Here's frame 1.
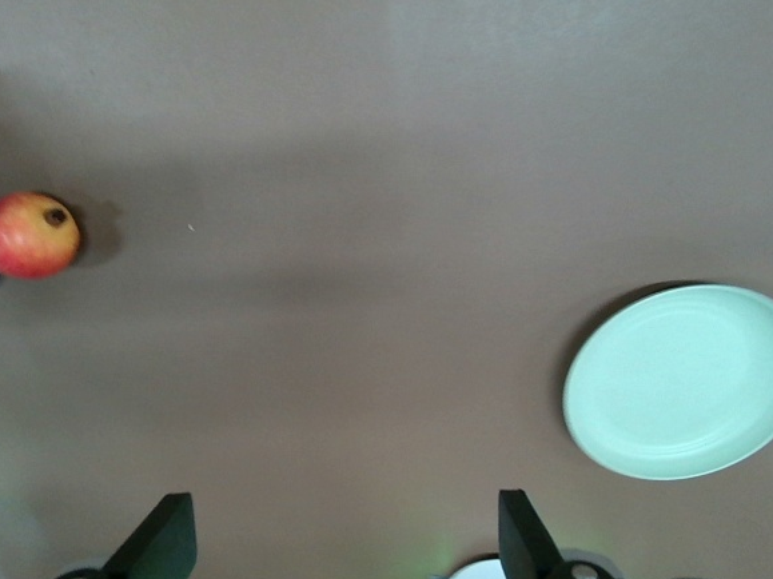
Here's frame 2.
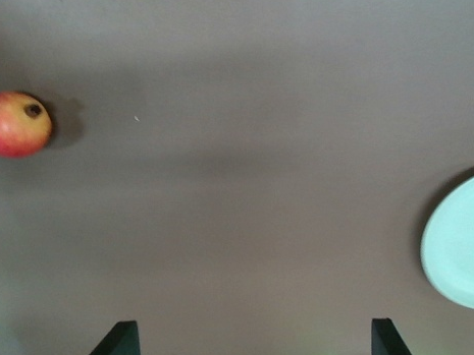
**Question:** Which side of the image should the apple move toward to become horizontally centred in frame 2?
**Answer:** right

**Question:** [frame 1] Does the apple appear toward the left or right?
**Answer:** left

